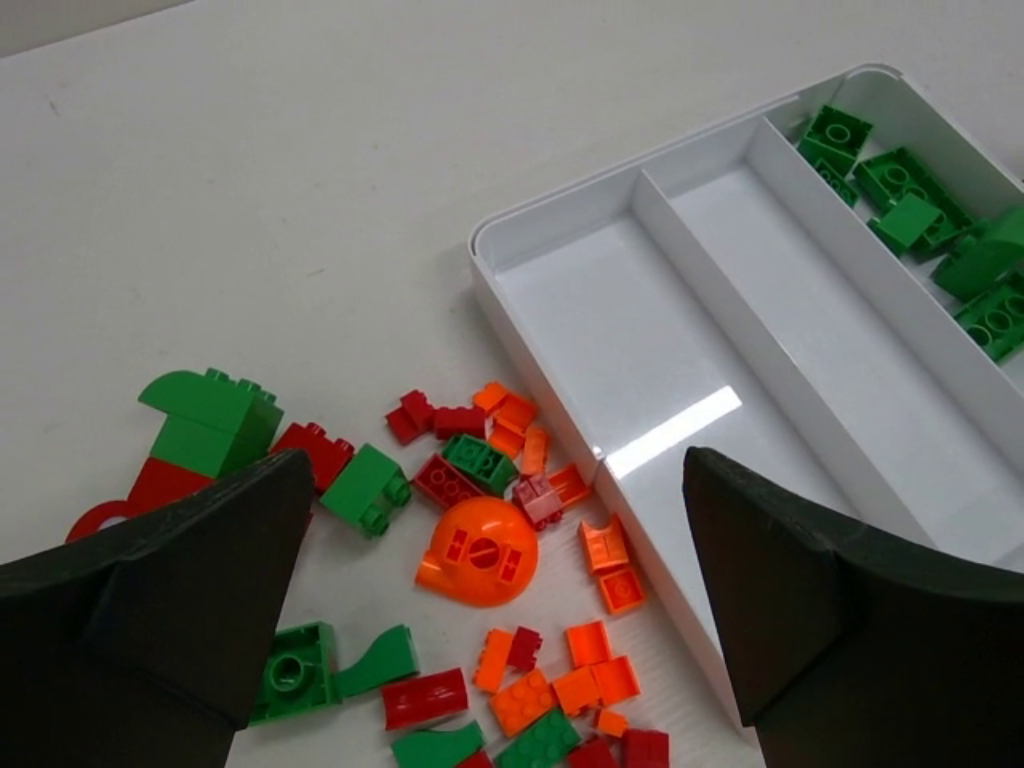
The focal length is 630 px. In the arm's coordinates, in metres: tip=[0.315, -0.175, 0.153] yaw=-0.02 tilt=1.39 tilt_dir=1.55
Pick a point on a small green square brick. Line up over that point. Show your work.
Small green square brick: pixel (200, 448)
Spot straight below the gripper: (504, 574)
Gap right in the picture: about -0.122 m
Gap up in the picture: about 0.044 m
Picture right, in the arm's axes = (cos(yaw), sin(yaw)) = (cos(-0.02), sin(-0.02)) = (1.000, -0.020)
Picture up, in the arm's axes = (-sin(yaw), cos(yaw)) = (0.020, 1.000)
Move = gap right * picture right + gap up * picture up = -0.122 * (1.000, -0.020) + 0.044 * (0.020, 1.000) = (-0.121, 0.046) m
New position = tip + move = (0.315, -0.175) + (-0.121, 0.046) = (0.194, -0.129) m
Length of the move = sqrt((-0.121)^2 + 0.046^2) = 0.129 m
Already lined up (within 0.02 m)? 0.129 >= 0.02, so no
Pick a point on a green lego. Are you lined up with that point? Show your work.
Green lego: pixel (368, 492)
Spot straight below the gripper: (504, 574)
Gap right in the picture: about -0.057 m
Gap up in the picture: about 0.032 m
Picture right, in the arm's axes = (cos(yaw), sin(yaw)) = (cos(-0.02), sin(-0.02)) = (1.000, -0.020)
Picture up, in the arm's axes = (-sin(yaw), cos(yaw)) = (0.020, 1.000)
Move = gap right * picture right + gap up * picture up = -0.057 * (1.000, -0.020) + 0.032 * (0.020, 1.000) = (-0.056, 0.033) m
New position = tip + move = (0.315, -0.175) + (-0.056, 0.033) = (0.259, -0.142) m
Length of the move = sqrt((-0.056)^2 + 0.033^2) = 0.065 m
Lined up (within 0.02 m)? 0.065 >= 0.02, so no
